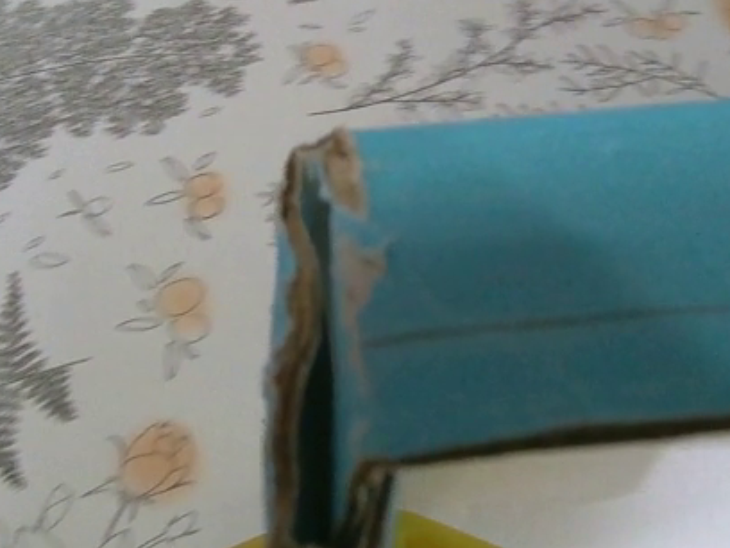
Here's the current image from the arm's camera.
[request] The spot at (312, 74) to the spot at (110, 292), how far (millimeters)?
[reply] 95 millimeters
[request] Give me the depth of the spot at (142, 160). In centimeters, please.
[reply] 21.1 centimeters
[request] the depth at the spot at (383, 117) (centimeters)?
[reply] 21.6 centimeters
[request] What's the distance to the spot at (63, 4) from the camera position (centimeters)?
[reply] 24.8 centimeters
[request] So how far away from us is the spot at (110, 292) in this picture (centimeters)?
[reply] 18.9 centimeters
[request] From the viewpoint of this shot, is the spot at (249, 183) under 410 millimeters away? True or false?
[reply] True
